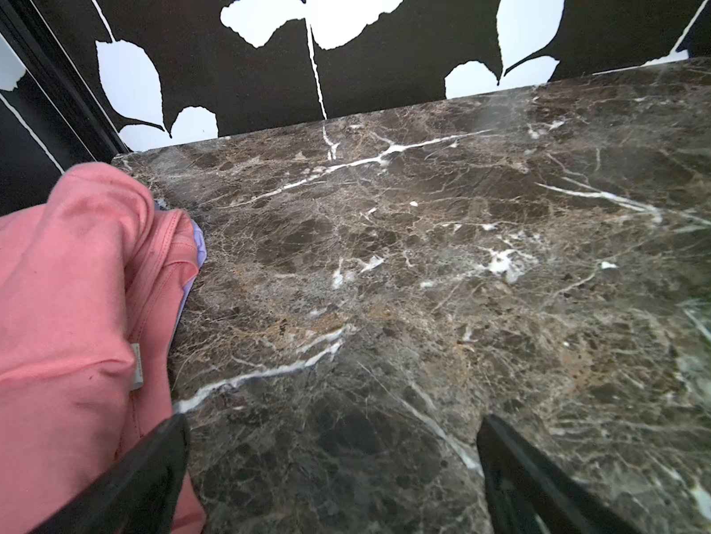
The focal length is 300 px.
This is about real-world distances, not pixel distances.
1. I'd like to know the distance between the spot at <87, 321> and the spot at <549, 439>.
9.3 in.
2. Which one is deeper in the image, the spot at <238, 101> or the spot at <72, 321>?
The spot at <238, 101>.
3. Can you estimate how far the spot at <445, 41> is from the spot at <72, 321>?
16.8 in.
4. What is the depth value of the spot at <549, 439>?
6.2 in.
5. Tell me how much more distant the spot at <445, 41> is than the spot at <423, 178>.
2.7 in.
6. depth from camera for the spot at <655, 302>
7.8 in.
7. how far away is the spot at <87, 321> from the camera in this shot
5.5 in.
